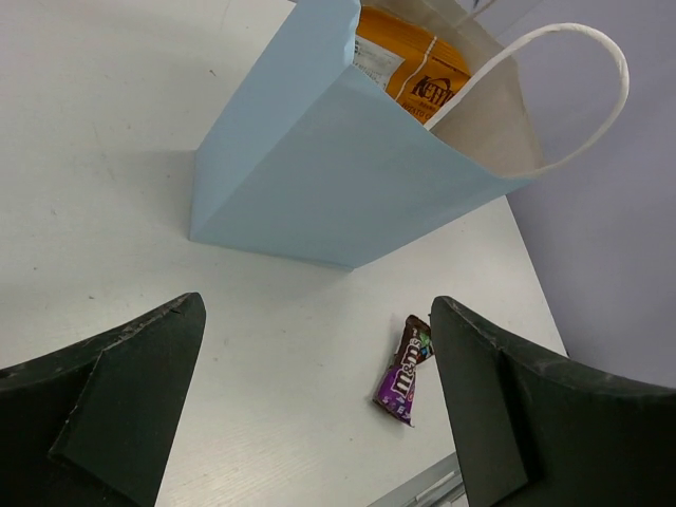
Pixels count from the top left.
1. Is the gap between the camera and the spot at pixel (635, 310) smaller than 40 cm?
no
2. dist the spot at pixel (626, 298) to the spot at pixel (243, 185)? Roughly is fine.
74 cm
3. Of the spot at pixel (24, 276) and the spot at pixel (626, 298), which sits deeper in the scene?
the spot at pixel (626, 298)
